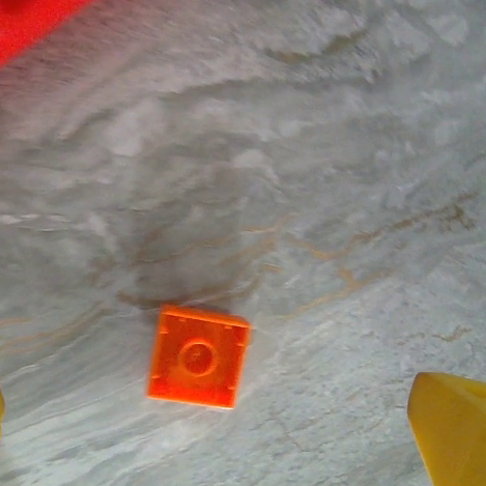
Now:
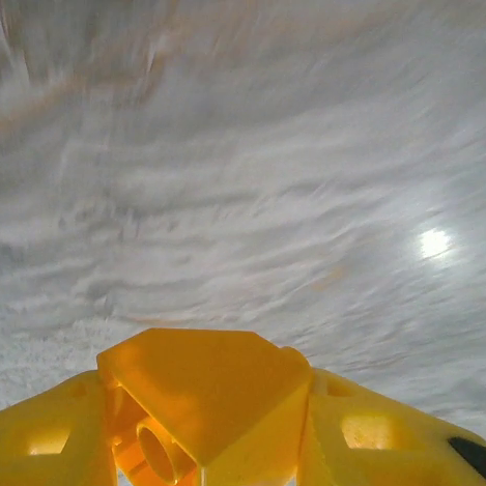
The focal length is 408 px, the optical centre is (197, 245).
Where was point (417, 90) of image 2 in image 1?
[134, 362]
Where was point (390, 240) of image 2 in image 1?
[158, 477]
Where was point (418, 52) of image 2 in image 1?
[124, 337]
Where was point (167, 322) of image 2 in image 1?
out of view
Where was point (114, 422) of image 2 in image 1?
on the gripper
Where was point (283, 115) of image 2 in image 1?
[31, 405]
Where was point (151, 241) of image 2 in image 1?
out of view
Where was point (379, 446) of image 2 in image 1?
on the gripper
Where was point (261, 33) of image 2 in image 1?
out of view
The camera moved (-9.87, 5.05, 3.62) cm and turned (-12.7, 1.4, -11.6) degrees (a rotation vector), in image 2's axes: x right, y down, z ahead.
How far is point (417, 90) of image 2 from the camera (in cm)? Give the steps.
Same point in image 1: (134, 362)
Lens distortion: small
With the camera's turn undone = (134, 362) rotated by (12.7, -1.4, 11.6) degrees = (113, 254)
Shift in x = 113 - 417 = -304 px
Pixels from centre = 113 - 197 = -84 px
Depth = (focal length * move right - pixels from centre * move ahead) / shift = (408 * (-9.87) - (-84) * 3.62) / (-304) = (-4026.96 - (-304.08)) / (-304) = -3722.88 / (-304) = 12.2 cm
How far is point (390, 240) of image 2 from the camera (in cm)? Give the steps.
Same point in image 1: (158, 477)
Lens distortion: small
With the camera's turn undone = (158, 477) rotated by (12.7, -1.4, 11.6) degrees = (119, 358)
Shift in x = 119 - 390 = -271 px
Pixels from centre = 119 - 197 = -78 px
Depth = (focal length * move right - pixels from centre * move ahead) / shift = (408 * (-9.87) - (-78) * 3.62) / (-271) = (-4026.96 - (-282.36)) / (-271) = -3744.6 / (-271) = 13.8 cm
